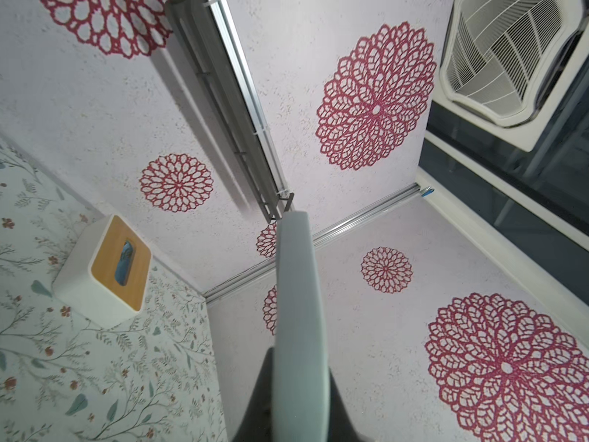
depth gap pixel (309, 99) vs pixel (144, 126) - 3.8 inches
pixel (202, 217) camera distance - 28.8 inches
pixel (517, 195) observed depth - 73.2 inches
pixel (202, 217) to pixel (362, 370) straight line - 24.8 inches
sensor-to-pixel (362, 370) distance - 28.7 inches
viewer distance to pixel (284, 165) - 28.3 inches
